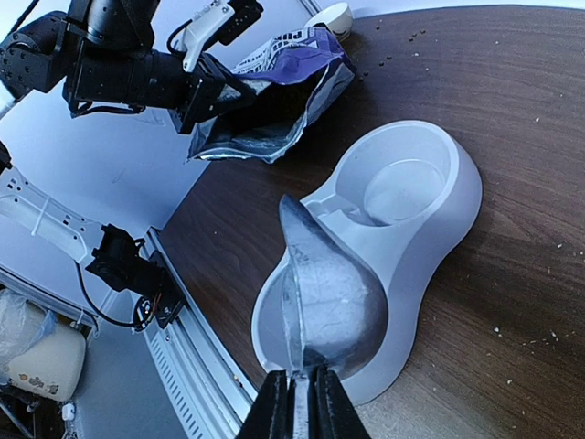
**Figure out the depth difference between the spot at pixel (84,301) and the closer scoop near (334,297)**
Just about 544mm.

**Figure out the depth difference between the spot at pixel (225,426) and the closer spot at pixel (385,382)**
Just about 70mm.

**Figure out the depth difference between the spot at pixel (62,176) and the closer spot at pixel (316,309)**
Just about 448mm.

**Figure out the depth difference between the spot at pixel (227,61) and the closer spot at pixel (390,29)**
Just about 149mm.

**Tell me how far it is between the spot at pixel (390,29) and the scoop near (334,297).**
Straight line: 624mm.

